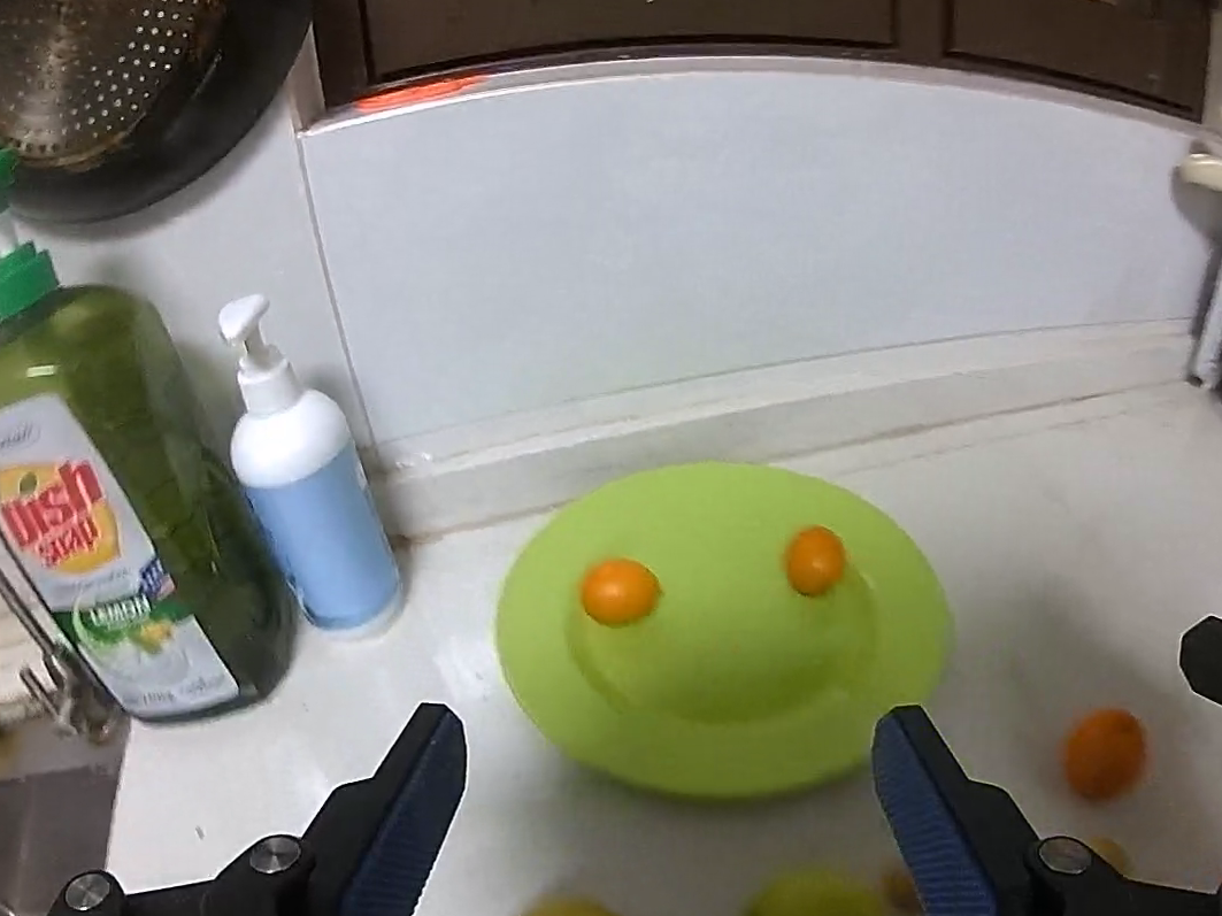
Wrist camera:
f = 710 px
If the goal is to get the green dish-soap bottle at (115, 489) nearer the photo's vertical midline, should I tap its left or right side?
left
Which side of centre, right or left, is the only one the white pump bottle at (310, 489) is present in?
left
